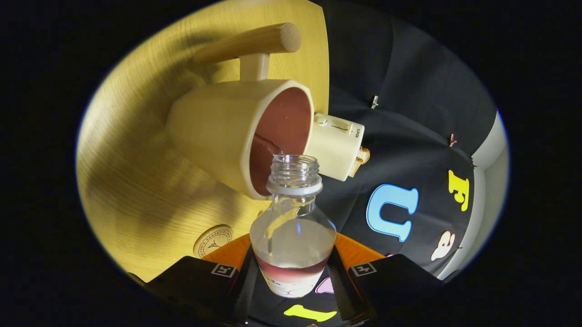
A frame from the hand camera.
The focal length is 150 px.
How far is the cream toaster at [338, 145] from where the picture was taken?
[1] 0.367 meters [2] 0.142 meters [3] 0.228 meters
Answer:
1
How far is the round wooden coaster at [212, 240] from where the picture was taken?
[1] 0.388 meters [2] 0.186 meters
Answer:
2
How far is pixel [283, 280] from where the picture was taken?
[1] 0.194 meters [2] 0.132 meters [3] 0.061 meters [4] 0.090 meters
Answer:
4
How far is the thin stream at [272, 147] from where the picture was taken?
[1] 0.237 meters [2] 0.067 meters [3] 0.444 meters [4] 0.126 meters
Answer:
4
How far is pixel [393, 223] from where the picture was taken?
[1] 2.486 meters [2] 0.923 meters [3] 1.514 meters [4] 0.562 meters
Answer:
4
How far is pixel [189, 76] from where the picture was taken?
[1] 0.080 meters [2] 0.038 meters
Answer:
1
